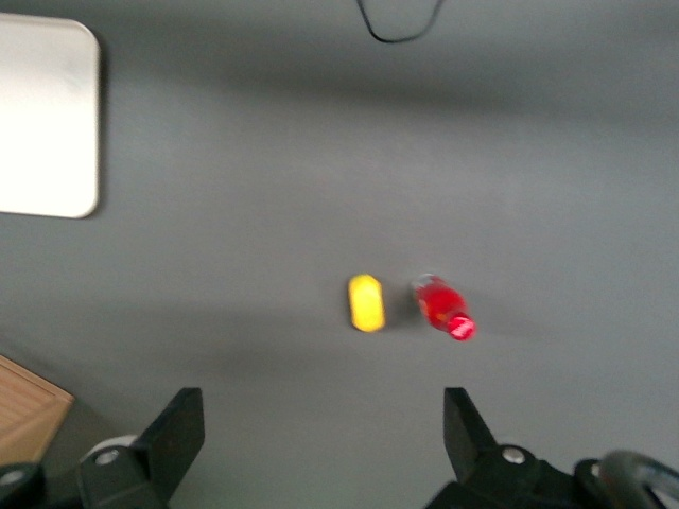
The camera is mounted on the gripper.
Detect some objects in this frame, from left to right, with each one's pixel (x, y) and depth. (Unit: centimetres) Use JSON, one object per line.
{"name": "wooden box", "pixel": [33, 408], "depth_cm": 56.1}
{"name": "white tray", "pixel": [50, 67], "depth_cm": 56.1}
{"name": "yellow block", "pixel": [364, 291], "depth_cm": 55.3}
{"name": "red bottle", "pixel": [441, 305], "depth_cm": 46.1}

